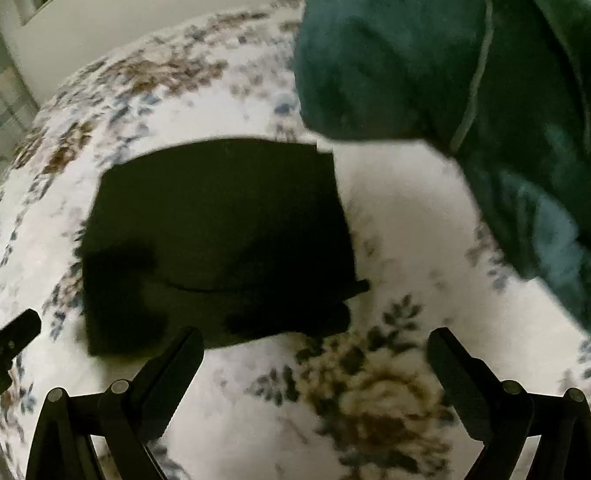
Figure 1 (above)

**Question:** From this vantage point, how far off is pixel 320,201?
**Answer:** 11.8 in

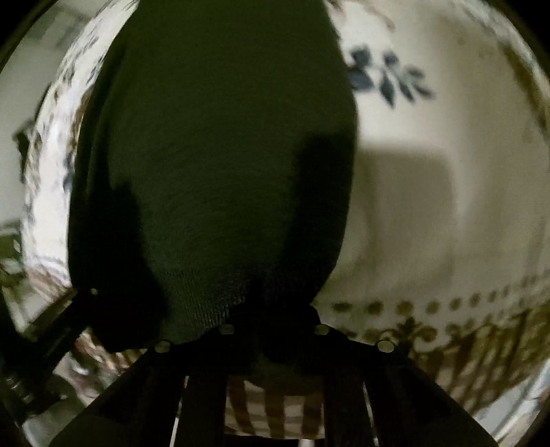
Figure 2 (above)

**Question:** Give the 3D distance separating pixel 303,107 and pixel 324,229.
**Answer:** 2.2 in

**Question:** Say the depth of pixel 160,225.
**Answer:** 4.1 in

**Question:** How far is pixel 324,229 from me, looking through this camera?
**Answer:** 3.6 in

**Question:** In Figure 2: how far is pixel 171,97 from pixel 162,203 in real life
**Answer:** 2.4 in

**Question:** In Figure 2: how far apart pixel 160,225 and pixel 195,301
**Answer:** 1.8 in

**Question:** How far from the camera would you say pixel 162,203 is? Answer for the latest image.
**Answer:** 4.0 in

